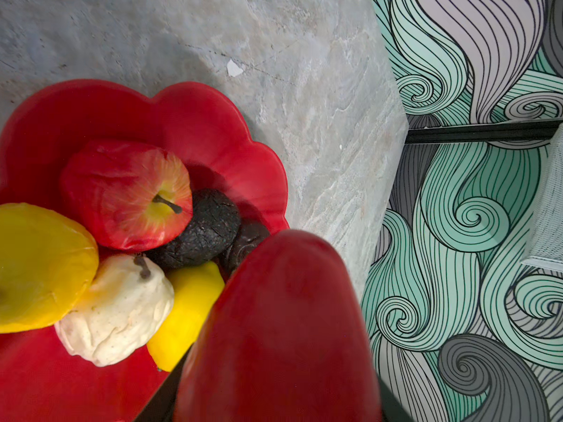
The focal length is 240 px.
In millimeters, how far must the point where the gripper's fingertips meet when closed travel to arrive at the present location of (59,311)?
103

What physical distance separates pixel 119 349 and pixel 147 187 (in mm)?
95

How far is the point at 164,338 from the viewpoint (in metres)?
0.173

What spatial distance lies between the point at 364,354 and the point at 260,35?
305mm

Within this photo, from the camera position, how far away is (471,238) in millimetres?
611

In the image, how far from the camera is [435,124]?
71.4 cm

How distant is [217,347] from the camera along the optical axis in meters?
0.065

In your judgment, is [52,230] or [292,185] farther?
[292,185]

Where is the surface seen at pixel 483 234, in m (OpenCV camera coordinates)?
(0.490, 0.055, 0.601)

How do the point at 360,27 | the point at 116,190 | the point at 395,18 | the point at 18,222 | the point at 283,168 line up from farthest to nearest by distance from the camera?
the point at 395,18 → the point at 360,27 → the point at 283,168 → the point at 116,190 → the point at 18,222

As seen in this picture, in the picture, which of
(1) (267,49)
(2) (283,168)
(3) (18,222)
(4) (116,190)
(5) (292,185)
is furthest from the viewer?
(5) (292,185)

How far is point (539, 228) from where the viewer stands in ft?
1.581

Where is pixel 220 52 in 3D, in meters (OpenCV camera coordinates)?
(-0.061, -0.147, 0.236)

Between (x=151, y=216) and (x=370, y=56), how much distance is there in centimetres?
50.9

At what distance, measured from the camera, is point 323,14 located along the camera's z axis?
0.352 meters

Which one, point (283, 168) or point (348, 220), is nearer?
point (283, 168)

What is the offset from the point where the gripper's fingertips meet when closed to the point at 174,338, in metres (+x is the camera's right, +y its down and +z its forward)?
(-0.076, 0.038, 0.082)

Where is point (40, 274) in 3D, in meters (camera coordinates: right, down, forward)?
(-0.101, 0.025, 0.093)

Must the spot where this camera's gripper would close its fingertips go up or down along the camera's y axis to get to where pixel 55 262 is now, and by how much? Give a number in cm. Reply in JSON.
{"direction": "up", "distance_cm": 3.2}

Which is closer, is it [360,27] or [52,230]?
[52,230]

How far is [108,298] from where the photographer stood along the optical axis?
0.122 metres

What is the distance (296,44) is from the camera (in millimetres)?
317

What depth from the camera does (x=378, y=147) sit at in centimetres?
57.1

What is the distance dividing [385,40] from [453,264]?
0.517m

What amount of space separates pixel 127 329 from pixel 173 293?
4.1cm

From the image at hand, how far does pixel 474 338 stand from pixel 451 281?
4.68 inches

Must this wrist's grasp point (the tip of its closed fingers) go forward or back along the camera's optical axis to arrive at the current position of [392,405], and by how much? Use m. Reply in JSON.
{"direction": "back", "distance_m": 0.029}
